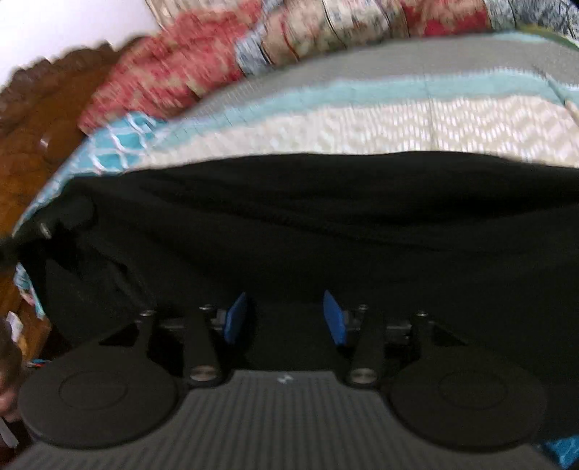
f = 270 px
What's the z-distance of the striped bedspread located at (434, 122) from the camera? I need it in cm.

approximately 26.3 cm

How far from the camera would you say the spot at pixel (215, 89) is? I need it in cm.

approximately 63.8 cm

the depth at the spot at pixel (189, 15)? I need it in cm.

approximately 81.1 cm

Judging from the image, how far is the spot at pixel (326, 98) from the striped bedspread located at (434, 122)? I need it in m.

approximately 0.192 m

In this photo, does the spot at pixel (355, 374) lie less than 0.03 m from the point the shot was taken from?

no

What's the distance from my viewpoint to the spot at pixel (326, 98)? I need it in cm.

approximately 39.7 cm

